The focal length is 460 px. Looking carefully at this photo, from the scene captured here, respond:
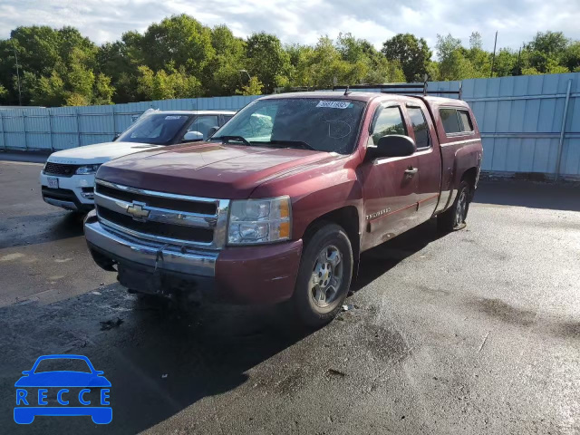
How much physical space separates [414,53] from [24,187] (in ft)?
247

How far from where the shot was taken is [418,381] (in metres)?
3.15

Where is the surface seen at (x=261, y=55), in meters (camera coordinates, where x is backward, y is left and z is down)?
(-52.44, 3.27, -18.53)

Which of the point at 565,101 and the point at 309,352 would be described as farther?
the point at 565,101

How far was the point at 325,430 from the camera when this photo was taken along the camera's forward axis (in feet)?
8.63

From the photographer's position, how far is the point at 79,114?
24.9 meters

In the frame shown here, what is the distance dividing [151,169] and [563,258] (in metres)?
5.24

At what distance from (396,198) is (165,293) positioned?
8.34 feet

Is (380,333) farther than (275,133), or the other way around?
(275,133)

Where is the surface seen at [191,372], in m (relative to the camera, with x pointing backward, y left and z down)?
(-3.20, 0.69, 1.09)

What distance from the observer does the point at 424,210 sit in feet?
18.1

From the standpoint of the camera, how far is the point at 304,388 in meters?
3.06

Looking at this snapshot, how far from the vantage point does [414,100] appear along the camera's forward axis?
5531mm

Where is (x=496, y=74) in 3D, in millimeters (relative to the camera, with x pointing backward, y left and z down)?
(-67125, -30232, -20930)

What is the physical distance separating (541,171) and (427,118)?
873 cm

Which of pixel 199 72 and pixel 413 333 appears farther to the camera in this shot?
pixel 199 72

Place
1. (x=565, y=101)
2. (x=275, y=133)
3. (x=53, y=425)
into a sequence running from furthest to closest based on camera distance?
1. (x=565, y=101)
2. (x=275, y=133)
3. (x=53, y=425)

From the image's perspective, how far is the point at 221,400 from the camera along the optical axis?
9.55 feet

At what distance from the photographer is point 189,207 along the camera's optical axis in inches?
127

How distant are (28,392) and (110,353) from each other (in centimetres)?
59

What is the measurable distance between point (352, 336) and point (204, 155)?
1979 millimetres

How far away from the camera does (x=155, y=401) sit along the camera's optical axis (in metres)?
2.88

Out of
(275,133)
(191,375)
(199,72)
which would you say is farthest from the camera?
(199,72)
